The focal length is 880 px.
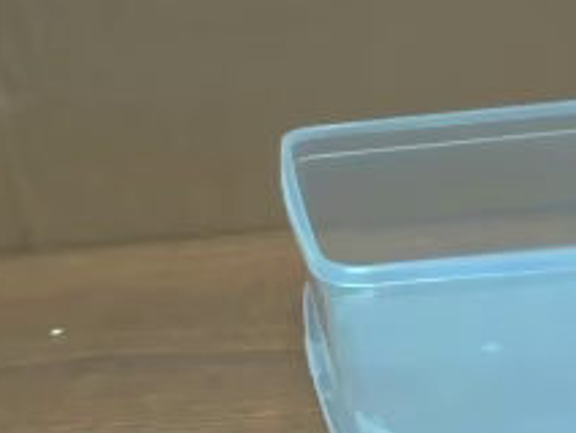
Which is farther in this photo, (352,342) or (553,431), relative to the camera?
(553,431)

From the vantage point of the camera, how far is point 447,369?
0.366 m

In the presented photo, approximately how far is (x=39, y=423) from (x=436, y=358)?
0.688 feet

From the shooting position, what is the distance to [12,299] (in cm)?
57.2

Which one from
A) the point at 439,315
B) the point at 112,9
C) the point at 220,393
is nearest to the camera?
the point at 439,315

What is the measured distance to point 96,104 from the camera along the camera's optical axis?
0.600m

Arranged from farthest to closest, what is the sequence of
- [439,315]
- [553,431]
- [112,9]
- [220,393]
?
1. [112,9]
2. [220,393]
3. [553,431]
4. [439,315]

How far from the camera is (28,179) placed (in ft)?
2.028

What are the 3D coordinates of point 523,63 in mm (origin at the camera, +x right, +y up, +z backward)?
(157, 102, -607)

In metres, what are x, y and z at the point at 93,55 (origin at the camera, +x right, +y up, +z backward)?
(-0.131, 0.107, -0.586)

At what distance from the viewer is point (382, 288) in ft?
1.111

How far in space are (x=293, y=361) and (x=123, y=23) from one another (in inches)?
10.02

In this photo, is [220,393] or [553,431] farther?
[220,393]

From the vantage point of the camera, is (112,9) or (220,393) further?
(112,9)

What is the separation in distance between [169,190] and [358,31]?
17.1 cm

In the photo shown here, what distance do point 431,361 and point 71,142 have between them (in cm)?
34.3

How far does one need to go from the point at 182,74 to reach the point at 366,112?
5.05 inches

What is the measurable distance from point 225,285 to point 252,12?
179mm

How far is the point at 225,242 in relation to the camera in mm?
631

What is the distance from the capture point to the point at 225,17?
58.2cm

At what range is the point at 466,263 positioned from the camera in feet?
1.112

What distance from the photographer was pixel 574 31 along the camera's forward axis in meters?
0.600

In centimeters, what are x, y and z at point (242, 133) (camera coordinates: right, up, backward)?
(-3.3, 5.7, -61.4)
